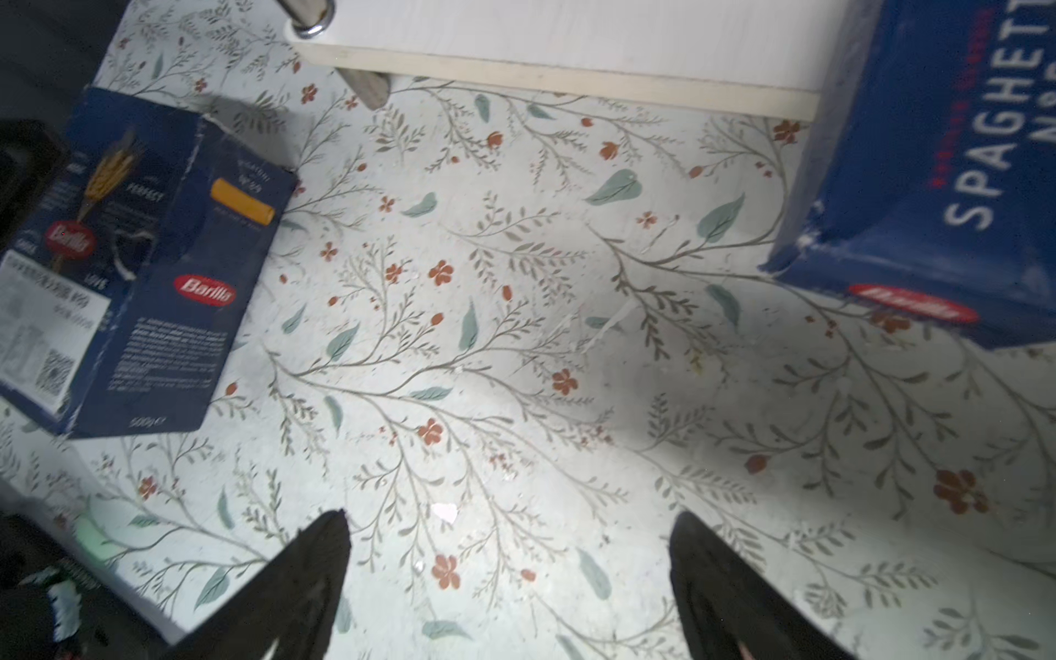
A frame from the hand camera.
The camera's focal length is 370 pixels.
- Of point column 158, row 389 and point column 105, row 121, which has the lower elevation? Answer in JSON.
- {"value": "point column 158, row 389"}
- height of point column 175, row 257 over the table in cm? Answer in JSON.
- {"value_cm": 6.0}
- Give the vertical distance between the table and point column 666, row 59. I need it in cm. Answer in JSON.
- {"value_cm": 6.5}
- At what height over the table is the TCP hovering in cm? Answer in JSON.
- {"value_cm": 12.0}
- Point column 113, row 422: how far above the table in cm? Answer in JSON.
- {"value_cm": 5.5}
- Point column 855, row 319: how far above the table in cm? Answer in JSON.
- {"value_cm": 0.0}
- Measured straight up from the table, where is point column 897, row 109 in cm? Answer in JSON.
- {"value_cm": 10.1}
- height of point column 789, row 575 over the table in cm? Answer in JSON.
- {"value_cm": 0.0}
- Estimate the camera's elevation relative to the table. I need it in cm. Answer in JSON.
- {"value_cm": 21.9}
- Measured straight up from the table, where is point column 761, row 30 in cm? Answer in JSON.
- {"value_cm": 6.5}
